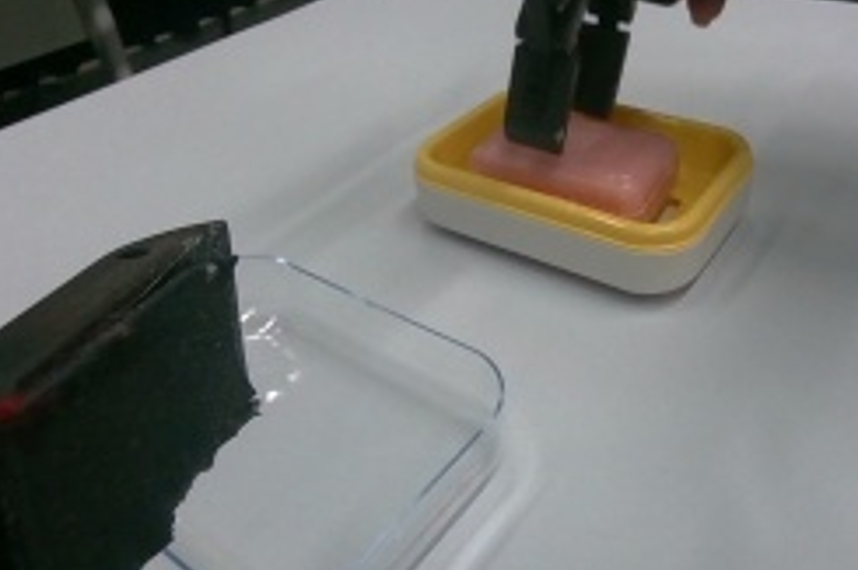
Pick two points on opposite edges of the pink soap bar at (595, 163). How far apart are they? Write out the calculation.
Physical span ≈ 7.7 cm
Edges: (489, 137), (670, 182)
Apparent span = √((670 - 489)² + (182 - 137)²) = 187 px
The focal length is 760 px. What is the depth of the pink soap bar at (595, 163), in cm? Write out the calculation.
Depth = focal length × physical span / apparent span = 760 × 7.7 / 187 = 31.3 cm
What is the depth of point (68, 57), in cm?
211.1
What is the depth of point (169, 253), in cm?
7.9
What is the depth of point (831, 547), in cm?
20.6
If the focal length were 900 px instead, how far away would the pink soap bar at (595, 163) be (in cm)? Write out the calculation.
Depth = focal length × physical span / apparent span = 900 × 7.7 / 187 = 37.1 cm
